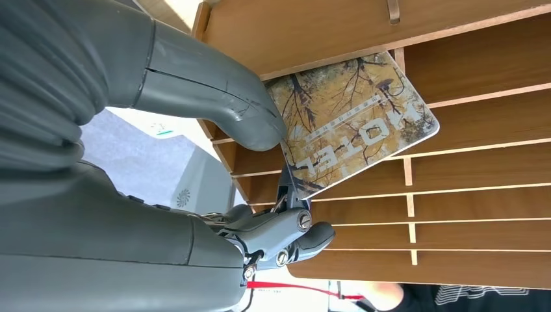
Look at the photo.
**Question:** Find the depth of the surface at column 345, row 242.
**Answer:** 21cm

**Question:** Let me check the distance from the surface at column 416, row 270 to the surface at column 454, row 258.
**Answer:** 3cm

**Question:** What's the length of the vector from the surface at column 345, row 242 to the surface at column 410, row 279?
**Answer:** 5cm

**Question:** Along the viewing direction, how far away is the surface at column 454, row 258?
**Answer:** 20cm

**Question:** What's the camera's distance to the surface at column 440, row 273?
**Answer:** 20cm

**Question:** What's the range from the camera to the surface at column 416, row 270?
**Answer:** 20cm

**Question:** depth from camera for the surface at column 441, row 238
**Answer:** 19cm

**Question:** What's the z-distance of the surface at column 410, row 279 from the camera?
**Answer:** 20cm

